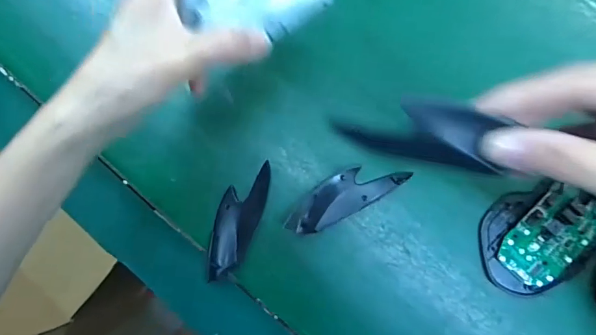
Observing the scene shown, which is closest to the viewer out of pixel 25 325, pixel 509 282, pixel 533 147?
pixel 533 147

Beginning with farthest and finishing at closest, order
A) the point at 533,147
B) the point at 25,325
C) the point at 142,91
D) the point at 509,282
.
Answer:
the point at 25,325
the point at 509,282
the point at 142,91
the point at 533,147

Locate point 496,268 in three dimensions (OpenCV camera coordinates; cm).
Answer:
(14.9, 7.7, 31.9)

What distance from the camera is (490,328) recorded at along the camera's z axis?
1.056ft

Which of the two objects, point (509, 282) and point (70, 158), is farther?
point (509, 282)

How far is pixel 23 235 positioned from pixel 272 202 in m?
0.174

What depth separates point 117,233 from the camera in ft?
1.082

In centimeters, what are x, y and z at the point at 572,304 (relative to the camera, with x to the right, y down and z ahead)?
(20.5, 10.3, 32.0)

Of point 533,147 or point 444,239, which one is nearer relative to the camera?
point 533,147

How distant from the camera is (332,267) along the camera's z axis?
34.1 cm

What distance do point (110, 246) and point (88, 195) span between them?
0.149 feet

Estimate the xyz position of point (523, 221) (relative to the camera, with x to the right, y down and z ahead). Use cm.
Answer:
(16.7, 4.1, 31.8)

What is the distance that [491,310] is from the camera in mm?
321

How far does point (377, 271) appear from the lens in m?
0.334

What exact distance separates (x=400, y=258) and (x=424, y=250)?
0.064 feet

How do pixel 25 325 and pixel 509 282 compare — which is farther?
pixel 25 325

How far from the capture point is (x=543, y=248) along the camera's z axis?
31.5 centimetres

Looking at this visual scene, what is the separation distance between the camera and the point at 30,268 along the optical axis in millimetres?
491

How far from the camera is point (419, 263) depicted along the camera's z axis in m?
0.323

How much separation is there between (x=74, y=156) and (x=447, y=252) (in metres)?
0.271

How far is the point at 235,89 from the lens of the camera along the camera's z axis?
1.149ft

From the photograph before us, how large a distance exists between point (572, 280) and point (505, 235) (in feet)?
0.191

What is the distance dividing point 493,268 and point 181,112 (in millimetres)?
277
